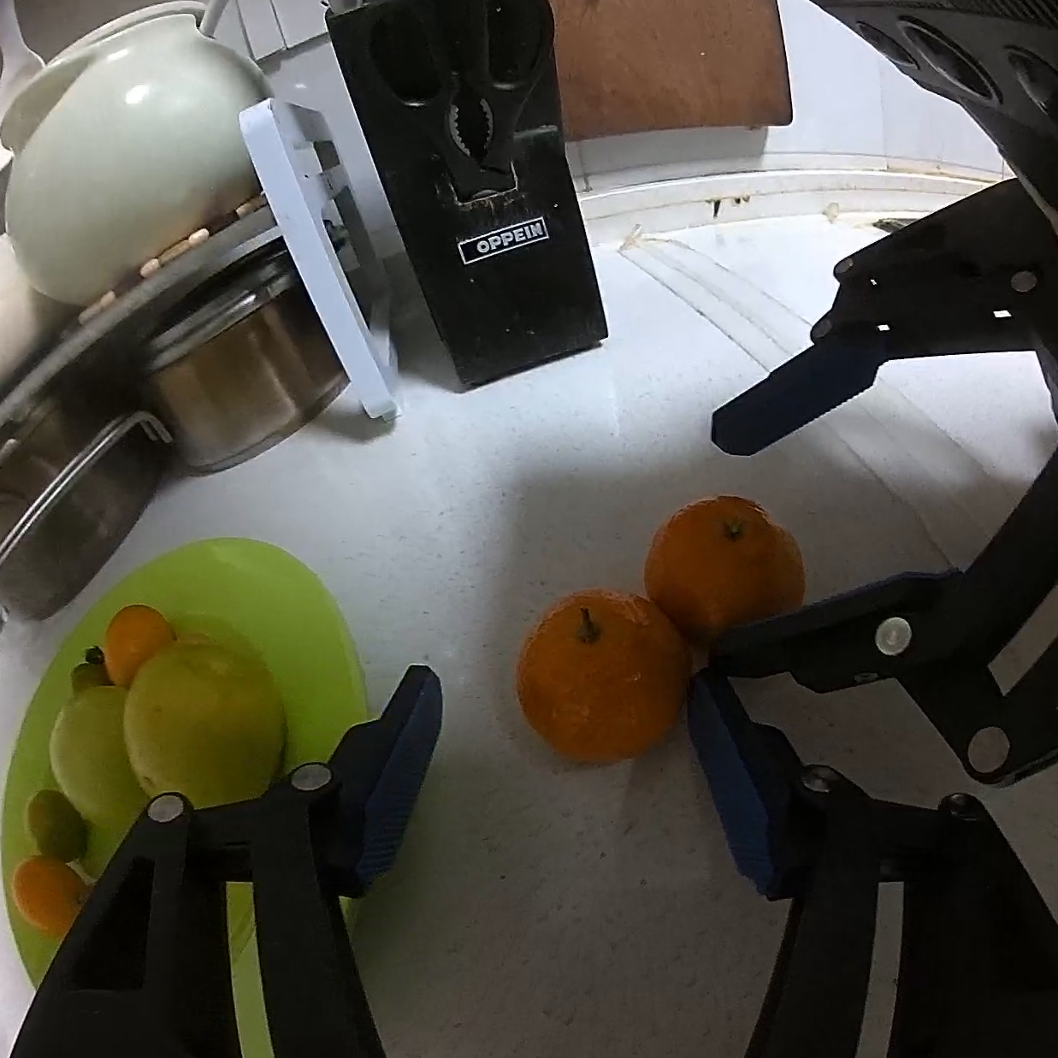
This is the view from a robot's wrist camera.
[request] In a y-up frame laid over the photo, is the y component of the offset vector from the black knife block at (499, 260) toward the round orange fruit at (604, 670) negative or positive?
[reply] Negative.
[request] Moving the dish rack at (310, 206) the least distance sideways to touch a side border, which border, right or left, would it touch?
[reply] Left.
